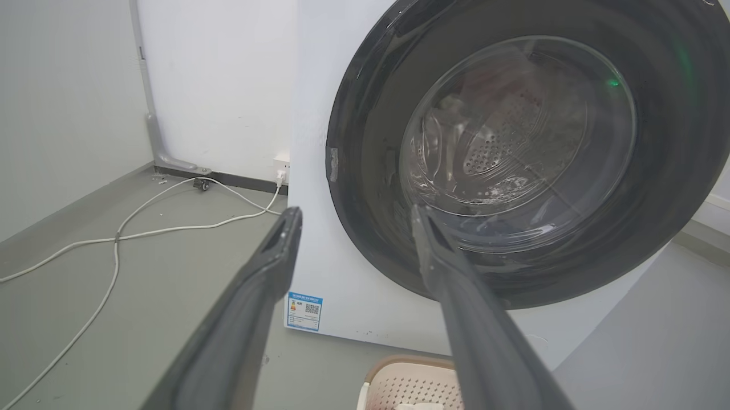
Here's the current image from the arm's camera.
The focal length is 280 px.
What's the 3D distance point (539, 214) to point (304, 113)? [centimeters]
Point (539, 214) and point (304, 113) are 40.2 centimeters apart.

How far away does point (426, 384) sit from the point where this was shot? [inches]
The camera sees point (426, 384) at a depth of 19.2 inches.

